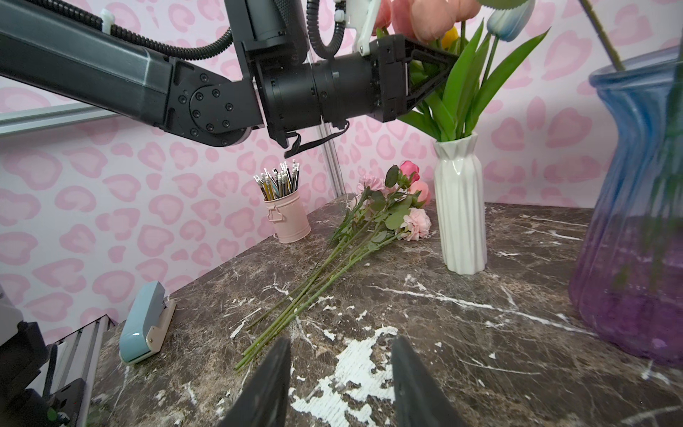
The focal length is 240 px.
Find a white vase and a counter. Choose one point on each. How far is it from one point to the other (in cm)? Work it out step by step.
White vase: pixel (461, 221), depth: about 31.9 cm
Counter: pixel (498, 314), depth: about 28.0 cm
Difference in the image plane: about 10.3 cm
Depth difference = 31.9 - 28.0 = 3.9 cm
Distance = sqrt(difference in the image plane^2 + depth difference^2) = sqrt(10.3^2 + 3.9^2) = 11.0 cm
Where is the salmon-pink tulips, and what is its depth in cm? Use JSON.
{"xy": [429, 18], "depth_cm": 23.9}
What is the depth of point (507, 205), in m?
0.489
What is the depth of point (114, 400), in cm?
32.4
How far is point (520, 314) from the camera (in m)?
0.273
